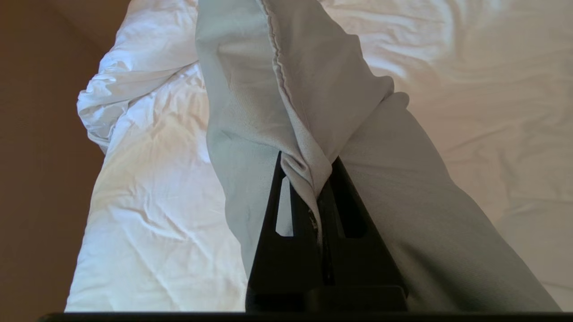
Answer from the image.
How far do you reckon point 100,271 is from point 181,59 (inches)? Around 25.5 inches
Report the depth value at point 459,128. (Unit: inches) Around 20.2 inches
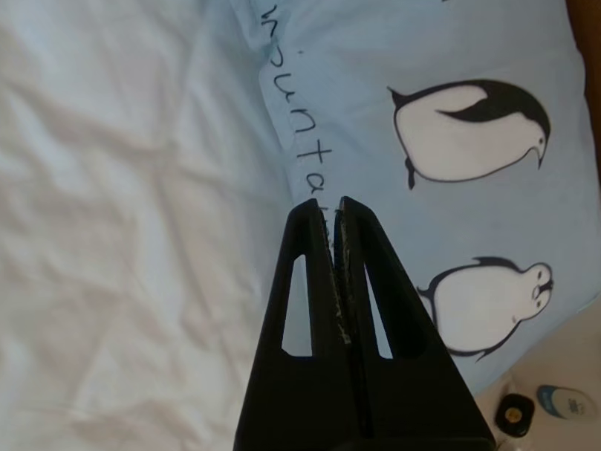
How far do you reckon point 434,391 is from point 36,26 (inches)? Around 11.7 inches
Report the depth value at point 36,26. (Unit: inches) Around 10.6 inches
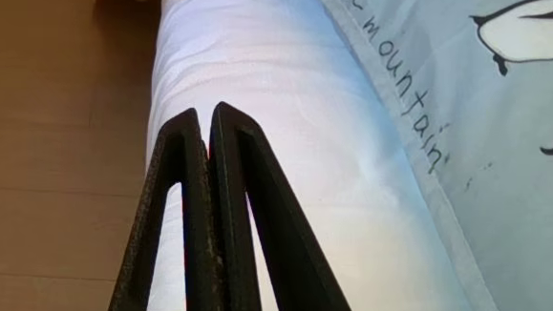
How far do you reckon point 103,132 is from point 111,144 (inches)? Around 1.6 inches
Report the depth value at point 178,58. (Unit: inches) Around 24.2 inches
